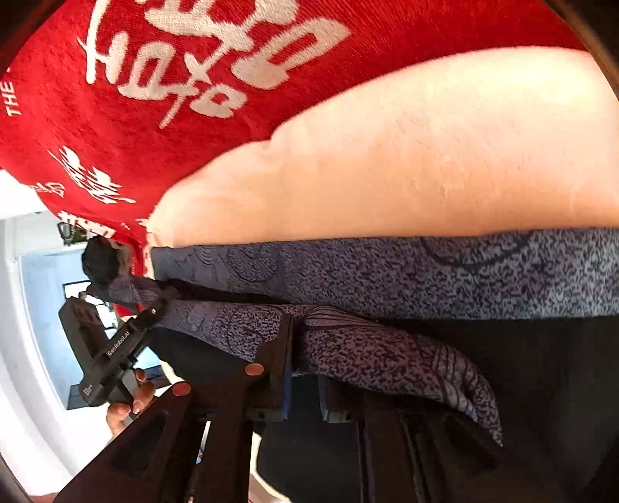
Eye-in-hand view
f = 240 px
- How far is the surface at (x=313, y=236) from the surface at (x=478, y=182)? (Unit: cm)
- Around 9.7 cm
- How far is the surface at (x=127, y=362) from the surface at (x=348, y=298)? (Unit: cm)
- Around 25.1 cm
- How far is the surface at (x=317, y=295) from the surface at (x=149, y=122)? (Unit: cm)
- Around 19.6 cm
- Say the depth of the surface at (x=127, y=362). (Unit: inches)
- Around 7.8 in
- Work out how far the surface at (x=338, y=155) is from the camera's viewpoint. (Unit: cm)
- Around 11.9 cm
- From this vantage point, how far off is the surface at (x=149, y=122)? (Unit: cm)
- Around 14.3 cm
